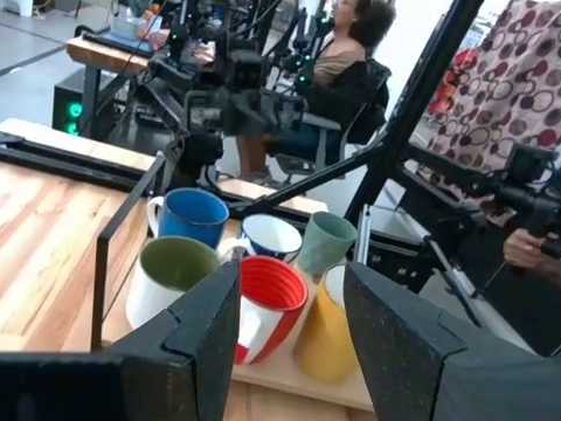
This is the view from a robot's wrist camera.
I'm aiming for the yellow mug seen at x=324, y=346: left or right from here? right
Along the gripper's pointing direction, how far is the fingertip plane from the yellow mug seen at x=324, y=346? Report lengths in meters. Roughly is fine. approx. 0.26 meters
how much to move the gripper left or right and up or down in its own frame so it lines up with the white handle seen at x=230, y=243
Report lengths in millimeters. 51 millimeters left, then 140 millimeters down
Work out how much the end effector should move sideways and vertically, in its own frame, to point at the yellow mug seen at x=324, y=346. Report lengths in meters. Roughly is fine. 0.06 meters right, then 0.23 meters down
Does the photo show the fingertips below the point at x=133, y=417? no
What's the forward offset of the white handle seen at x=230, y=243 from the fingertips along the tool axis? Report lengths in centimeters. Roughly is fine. approx. 33 centimeters
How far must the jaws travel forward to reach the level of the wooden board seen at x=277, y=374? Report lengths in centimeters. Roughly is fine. approx. 26 centimeters
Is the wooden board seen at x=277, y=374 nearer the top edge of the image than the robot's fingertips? no
